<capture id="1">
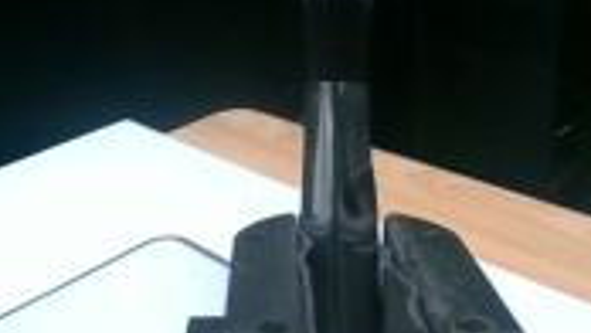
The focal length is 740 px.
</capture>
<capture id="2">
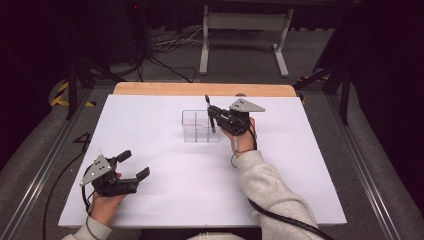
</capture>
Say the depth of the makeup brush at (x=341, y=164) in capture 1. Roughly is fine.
It's about 9 cm away.
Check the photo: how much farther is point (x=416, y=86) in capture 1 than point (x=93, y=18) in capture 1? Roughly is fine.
The gap is 66 cm.
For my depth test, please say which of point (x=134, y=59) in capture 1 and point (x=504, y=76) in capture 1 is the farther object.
Point (x=504, y=76) in capture 1 is further away.
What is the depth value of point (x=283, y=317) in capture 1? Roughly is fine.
Point (x=283, y=317) in capture 1 sits about 7 cm away.
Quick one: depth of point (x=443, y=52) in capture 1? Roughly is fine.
Somewhere near 164 cm.
